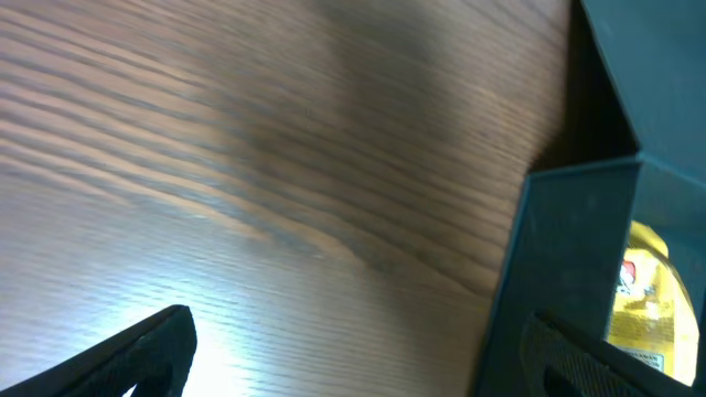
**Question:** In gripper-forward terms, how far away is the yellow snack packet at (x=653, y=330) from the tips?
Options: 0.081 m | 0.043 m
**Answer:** 0.081 m

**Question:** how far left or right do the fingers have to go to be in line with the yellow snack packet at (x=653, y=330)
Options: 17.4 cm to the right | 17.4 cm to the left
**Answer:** 17.4 cm to the right

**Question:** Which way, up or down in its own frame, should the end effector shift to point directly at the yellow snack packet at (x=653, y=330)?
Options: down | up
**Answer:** down

